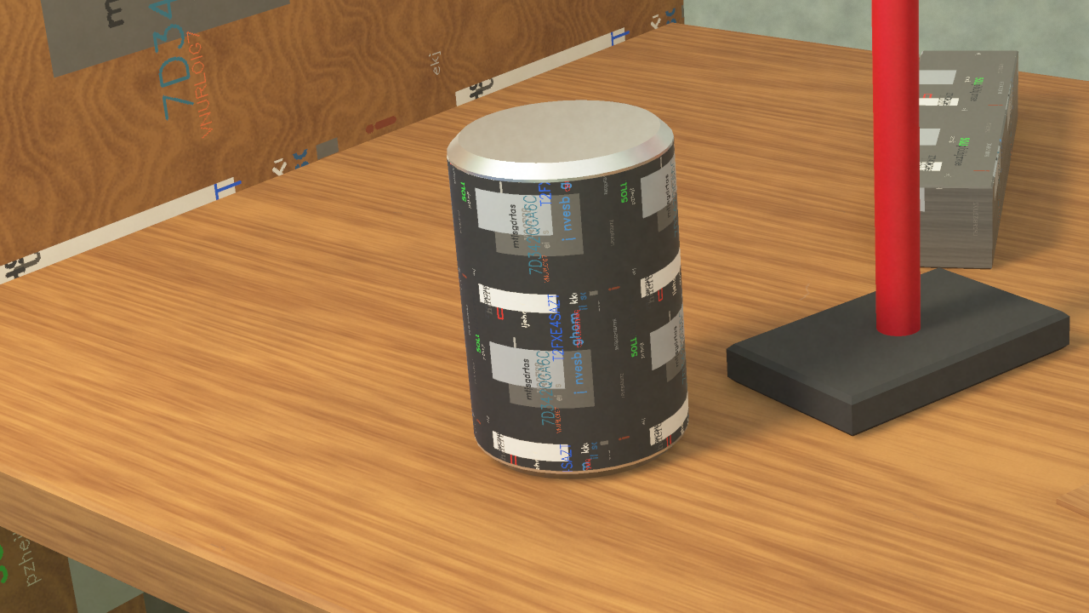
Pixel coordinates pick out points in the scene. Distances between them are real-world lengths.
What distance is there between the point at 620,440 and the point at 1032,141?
0.374 metres

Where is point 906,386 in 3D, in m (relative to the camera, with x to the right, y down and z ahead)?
(0.123, 0.027, 0.694)

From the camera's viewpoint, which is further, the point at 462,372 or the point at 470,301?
the point at 462,372

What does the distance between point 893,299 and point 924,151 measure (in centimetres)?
14.4

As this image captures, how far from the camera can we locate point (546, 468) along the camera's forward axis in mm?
671

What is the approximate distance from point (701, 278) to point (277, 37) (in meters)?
0.268

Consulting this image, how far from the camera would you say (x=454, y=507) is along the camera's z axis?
66.3 cm

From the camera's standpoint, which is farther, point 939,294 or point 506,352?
point 939,294

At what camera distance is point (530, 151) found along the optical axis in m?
0.645

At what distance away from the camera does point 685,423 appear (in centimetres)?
69.1

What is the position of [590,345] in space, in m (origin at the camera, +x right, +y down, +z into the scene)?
(0.015, 0.012, 0.652)

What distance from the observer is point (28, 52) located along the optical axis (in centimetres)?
87.2

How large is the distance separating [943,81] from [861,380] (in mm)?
284

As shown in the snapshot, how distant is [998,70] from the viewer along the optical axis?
0.945 meters

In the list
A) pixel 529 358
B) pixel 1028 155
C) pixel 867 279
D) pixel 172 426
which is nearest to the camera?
pixel 529 358

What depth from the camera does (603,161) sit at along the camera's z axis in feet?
2.081

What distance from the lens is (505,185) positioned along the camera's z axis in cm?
63.6
